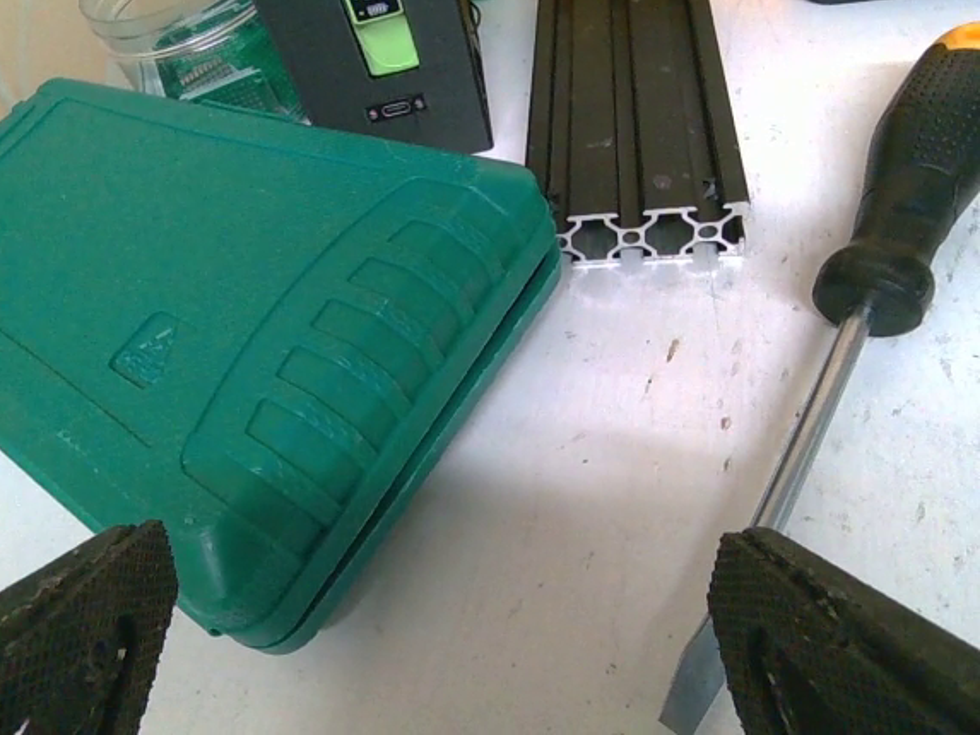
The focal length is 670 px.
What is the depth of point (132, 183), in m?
0.196
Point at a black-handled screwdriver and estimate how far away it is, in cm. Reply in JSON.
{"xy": [895, 240], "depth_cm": 14.9}
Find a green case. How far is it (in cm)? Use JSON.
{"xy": [194, 375], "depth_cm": 14.3}
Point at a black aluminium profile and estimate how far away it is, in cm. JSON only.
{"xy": [633, 103], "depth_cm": 20.4}
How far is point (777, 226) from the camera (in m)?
0.184
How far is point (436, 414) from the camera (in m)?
0.147
